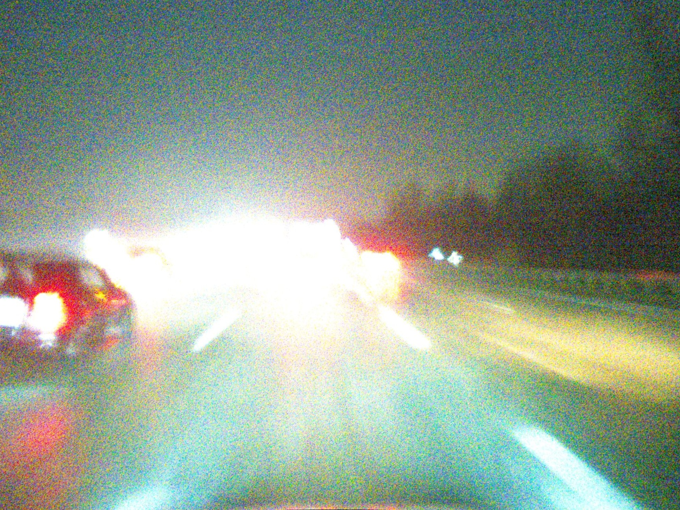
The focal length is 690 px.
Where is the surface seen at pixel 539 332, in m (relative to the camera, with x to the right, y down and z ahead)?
(3.87, 1.43, 13.34)

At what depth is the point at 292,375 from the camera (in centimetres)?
847

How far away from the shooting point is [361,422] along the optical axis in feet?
20.6

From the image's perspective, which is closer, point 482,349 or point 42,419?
point 42,419

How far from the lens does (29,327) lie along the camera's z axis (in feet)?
22.7

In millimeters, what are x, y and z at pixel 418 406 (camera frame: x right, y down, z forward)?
(782, 1441, 6860)

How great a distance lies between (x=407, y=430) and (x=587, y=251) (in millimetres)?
44161

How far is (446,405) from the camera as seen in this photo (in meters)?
6.92

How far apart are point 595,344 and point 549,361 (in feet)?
8.11

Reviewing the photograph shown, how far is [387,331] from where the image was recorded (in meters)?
13.5

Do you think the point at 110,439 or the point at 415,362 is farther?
the point at 415,362

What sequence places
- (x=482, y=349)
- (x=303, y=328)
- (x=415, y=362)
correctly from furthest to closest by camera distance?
(x=303, y=328) > (x=482, y=349) > (x=415, y=362)

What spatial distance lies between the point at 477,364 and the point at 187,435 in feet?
16.7

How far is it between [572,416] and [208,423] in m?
3.34

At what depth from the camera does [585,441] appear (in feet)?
18.6

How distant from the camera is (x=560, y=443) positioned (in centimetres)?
566

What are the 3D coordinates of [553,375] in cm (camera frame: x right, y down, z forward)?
(271, 147, 876)

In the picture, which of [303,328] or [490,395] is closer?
[490,395]

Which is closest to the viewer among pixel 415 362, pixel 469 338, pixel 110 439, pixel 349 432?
pixel 110 439

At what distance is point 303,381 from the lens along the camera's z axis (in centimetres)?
822

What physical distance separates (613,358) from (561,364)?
1.17 meters

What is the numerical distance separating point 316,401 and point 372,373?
1.71m

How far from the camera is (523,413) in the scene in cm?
661
